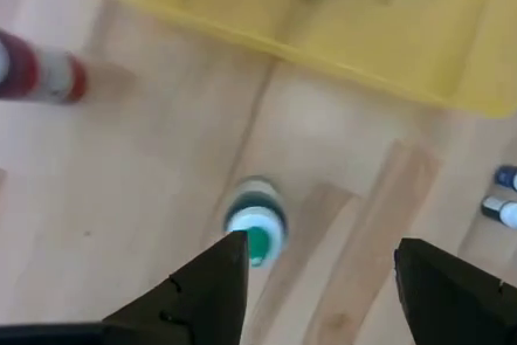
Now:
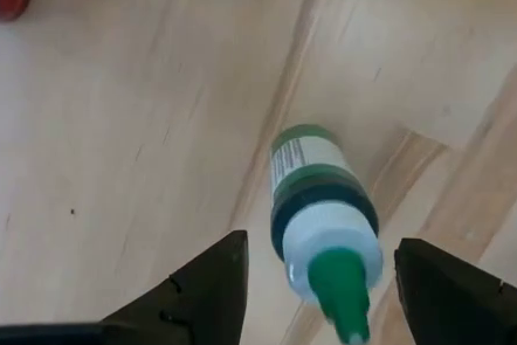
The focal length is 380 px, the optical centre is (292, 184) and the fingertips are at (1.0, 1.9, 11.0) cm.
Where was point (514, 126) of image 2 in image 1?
[398, 181]
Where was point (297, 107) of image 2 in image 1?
[251, 163]
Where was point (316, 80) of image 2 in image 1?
[264, 146]
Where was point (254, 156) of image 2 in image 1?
[219, 199]
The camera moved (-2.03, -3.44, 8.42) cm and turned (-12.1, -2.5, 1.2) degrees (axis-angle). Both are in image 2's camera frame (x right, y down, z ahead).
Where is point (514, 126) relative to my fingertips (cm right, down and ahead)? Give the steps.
In image 1: (398, 181)
Lens distortion: small
Without the rotation = (398, 181) rotated by (12.1, 2.5, -1.2) degrees = (418, 96)
Shift in x = 418 - 514 = -96 px
Pixels from centre = 418 - 292 = 126 px
Depth = (focal length × move right - pixels from centre × move ahead) / shift = (380 × (-2.03) - 126 × 8.42) / (-96) = (-771.4 - 1060.92) / (-96) = -1832.32 / (-96) = 19.1 cm
Right of the camera = (x - centre x) × depth / focal length = (514 - 292) × 19.1 / 380 = 11.2 cm
Down from the camera = (y - centre y) × depth / focal length = (126 - 184) × 19.1 / 380 = -2.9 cm
From the fingertips = (right, down, depth) - fingertips = (11.2, -2.9, 19.1) - (1.0, 1.9, 11.0) = (10.2, -4.8, 8.1) cm
Would closing now pinch that exact spot? no
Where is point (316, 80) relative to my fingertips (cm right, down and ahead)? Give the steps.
In image 1: (264, 146)
Lens distortion: small
Without the rotation = (264, 146) rotated by (12.1, 2.5, -1.2) degrees = (278, 63)
Shift in x = 278 - 316 = -38 px
Pixels from centre = 278 - 292 = -14 px
Depth = (focal length × move right - pixels from centre × move ahead) / shift = (380 × (-2.03) - (-14) × 8.42) / (-38) = (-771.4 - (-117.88)) / (-38) = -653.52 / (-38) = 17.2 cm
Right of the camera = (x - centre x) × depth / focal length = (316 - 292) × 17.2 / 380 = 1.1 cm
Down from the camera = (y - centre y) × depth / focal length = (80 - 184) × 17.2 / 380 = -4.7 cm
From the fingertips = (right, down, depth) - fingertips = (1.1, -4.7, 17.2) - (1.0, 1.9, 11.0) = (0.1, -6.6, 6.2) cm
Would closing now pinch that exact spot? no
